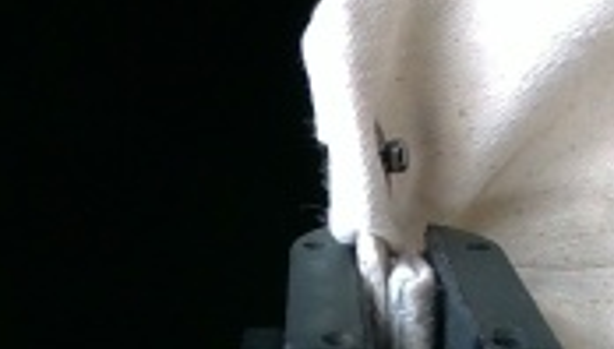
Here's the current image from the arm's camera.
Q1. I want to know how far the spot at (598,294) is from the camera. Answer in centimeters. Roughly is fine. Leave out the unit.
A1. 13

Q2. Is the spot at (601,199) less than 20 centimetres from the camera? Answer yes or no.
A2. yes

Q3. Which is further into the scene, the spot at (485,15) or the spot at (245,294)?
A3. spot at (245,294)

Q4. quick q: the spot at (75,61) under 59 centimetres from the cam? Answer yes or no.
A4. no

